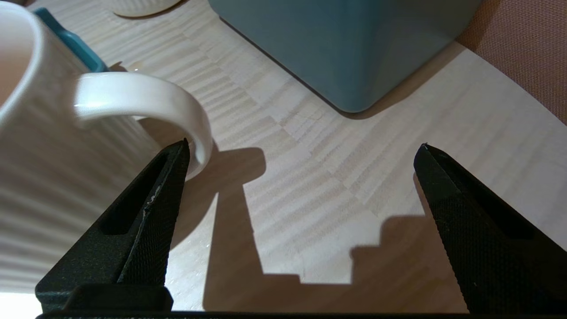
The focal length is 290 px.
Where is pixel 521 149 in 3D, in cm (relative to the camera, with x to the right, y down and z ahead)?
(12.2, -0.5, 14.3)

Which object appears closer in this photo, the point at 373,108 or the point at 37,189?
the point at 37,189

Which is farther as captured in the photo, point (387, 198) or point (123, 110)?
point (387, 198)

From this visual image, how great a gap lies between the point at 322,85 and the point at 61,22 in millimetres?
257

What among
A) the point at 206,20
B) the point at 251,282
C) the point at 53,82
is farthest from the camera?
the point at 206,20

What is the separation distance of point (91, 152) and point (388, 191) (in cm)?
13.2

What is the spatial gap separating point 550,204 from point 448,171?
0.08 meters

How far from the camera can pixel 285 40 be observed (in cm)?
16.5

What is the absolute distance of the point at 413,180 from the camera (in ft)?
0.47

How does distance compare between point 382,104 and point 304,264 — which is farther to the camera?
point 382,104

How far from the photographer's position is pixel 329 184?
148mm

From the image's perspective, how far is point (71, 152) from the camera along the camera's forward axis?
9.9cm

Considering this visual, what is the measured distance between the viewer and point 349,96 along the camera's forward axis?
151 millimetres

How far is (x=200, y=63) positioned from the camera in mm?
204

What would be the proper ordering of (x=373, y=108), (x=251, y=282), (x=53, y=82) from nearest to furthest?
(x=53, y=82), (x=251, y=282), (x=373, y=108)

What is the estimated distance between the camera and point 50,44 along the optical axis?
87mm

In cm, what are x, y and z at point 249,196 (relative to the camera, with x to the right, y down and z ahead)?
(-1.8, 1.9, 15.1)

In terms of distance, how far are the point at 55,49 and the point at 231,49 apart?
131mm

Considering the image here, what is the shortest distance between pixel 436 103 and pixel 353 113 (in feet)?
0.16

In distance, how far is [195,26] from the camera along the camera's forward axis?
8.96 inches

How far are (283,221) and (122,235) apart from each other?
8.5cm

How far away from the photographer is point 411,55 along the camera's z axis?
149mm

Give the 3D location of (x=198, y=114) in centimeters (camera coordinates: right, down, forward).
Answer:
(-3.5, -1.9, 11.5)
